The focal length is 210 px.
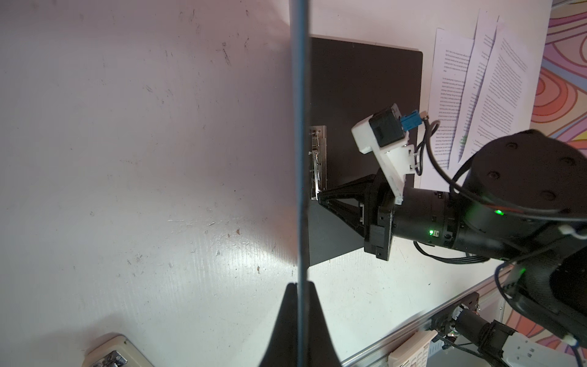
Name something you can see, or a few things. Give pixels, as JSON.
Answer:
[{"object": "cover", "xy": [300, 127]}]

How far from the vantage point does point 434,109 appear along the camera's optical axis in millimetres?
394

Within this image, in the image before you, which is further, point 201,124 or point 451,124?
point 451,124

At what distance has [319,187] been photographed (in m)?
0.306

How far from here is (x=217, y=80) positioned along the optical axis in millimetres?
231

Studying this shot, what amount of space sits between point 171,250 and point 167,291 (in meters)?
0.048

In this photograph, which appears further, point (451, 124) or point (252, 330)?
point (451, 124)

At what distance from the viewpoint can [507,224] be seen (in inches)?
7.08

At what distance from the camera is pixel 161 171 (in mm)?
223

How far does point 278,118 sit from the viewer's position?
10.51 inches

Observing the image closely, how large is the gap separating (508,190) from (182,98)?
30.5cm

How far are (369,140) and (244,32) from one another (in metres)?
0.183

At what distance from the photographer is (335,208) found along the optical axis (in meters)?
0.279

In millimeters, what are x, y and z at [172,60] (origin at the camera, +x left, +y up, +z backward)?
(126, 115, -211)

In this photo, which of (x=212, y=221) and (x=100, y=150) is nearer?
(x=100, y=150)

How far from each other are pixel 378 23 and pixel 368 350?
1.852 feet

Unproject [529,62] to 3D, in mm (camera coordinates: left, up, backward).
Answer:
(-587, 277, -513)

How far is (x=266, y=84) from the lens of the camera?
0.834 ft
